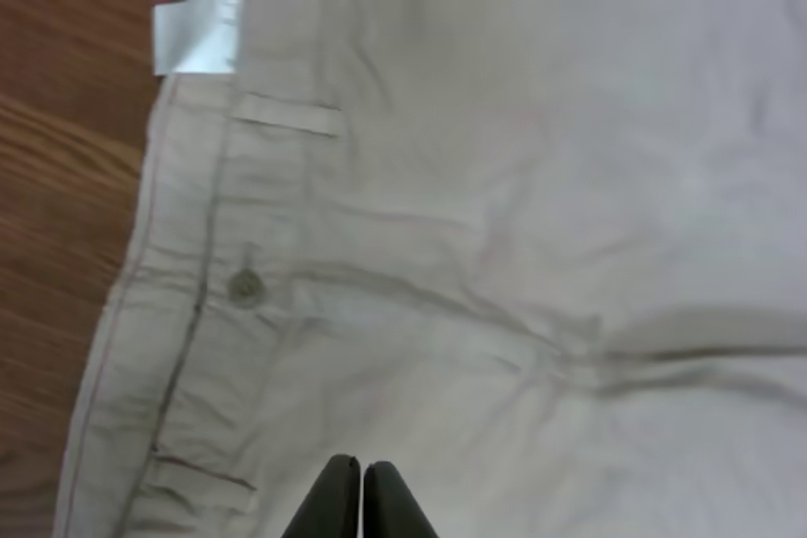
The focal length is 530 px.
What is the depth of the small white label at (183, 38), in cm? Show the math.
Physical size ~ 4.0 cm
Edge pixels: (154, 38), (237, 38)
Size in pixels = 237 - 154 = 83 px
Distance = focal length * physical size / size in pixels = 530 * 4.0 / 83 = 25.5 cm
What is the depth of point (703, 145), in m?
0.310
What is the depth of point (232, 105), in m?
0.267
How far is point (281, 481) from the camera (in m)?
0.277
